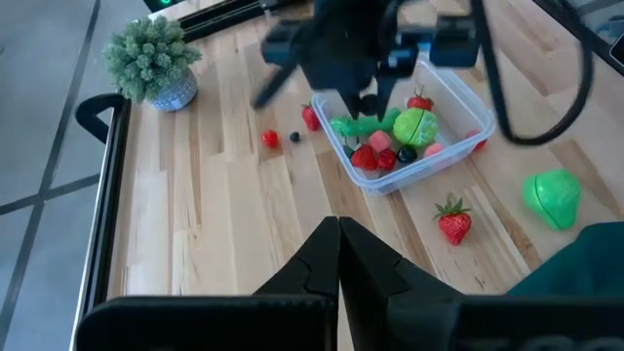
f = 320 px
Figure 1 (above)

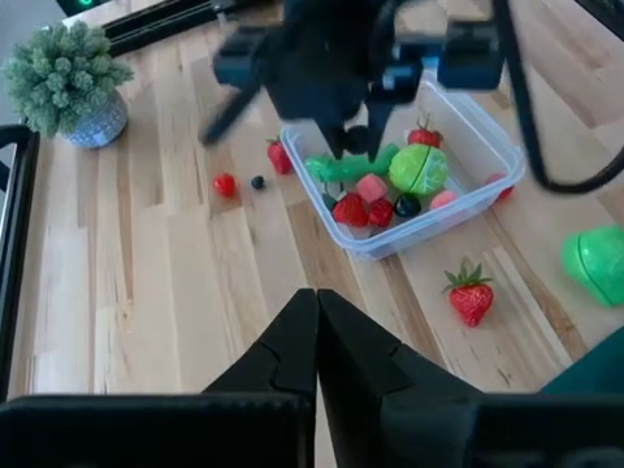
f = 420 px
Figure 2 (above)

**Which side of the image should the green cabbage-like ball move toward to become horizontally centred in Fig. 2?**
left

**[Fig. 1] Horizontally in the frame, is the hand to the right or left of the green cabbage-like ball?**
left

